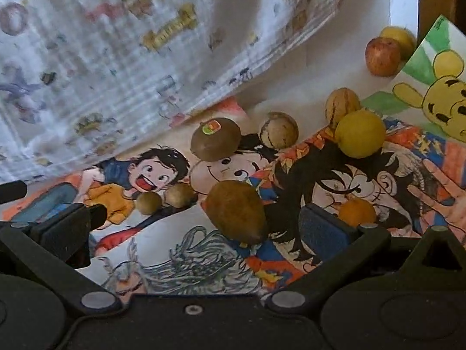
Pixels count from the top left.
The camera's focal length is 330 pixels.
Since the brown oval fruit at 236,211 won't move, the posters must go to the left in the image to meet it.
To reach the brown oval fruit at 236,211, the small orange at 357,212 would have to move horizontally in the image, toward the left.
